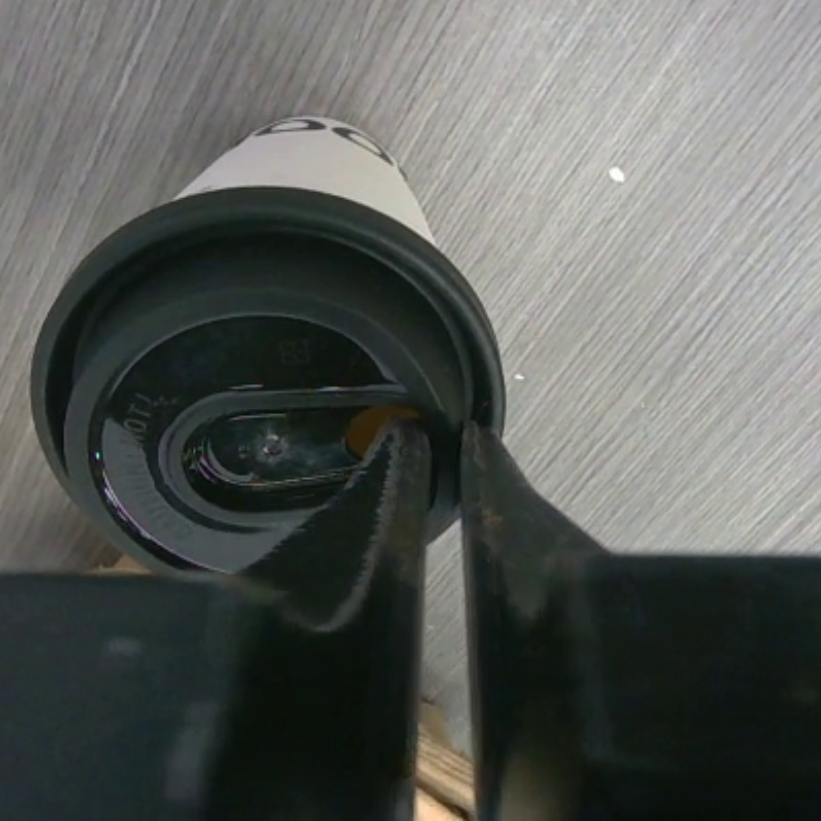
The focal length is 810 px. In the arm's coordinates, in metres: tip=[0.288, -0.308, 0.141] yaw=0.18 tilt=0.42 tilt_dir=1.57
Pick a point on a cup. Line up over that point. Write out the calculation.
Cup: at (227, 357)
Going straight down, the gripper lands at: (442, 430)
Gap right in the picture ≈ -0.037 m
Gap up in the picture ≈ 0.017 m
Picture right, in the arm's axes = (cos(yaw), sin(yaw)) = (cos(0.18), sin(0.18)) = (0.984, 0.179)
Picture up, in the arm's axes = (-sin(yaw), cos(yaw)) = (-0.179, 0.984)
Move = gap right × picture right + gap up × picture up = -0.037 × (0.984, 0.179) + 0.017 × (-0.179, 0.984) = (-0.039, 0.010) m
Goal = tip + move = (0.288, -0.308) + (-0.039, 0.010) = (0.249, -0.298) m
Distance to move = √((-0.039)² + 0.010²) = 0.040 m
Lined up before the move (within 0.02 m)? 0.040 ≥ 0.02, so no
